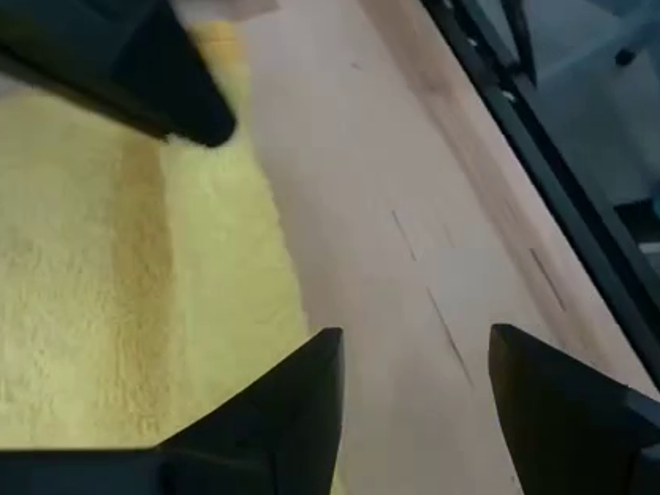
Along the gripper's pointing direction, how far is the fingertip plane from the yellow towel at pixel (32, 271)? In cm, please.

5.3

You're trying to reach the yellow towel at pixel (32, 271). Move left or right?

left

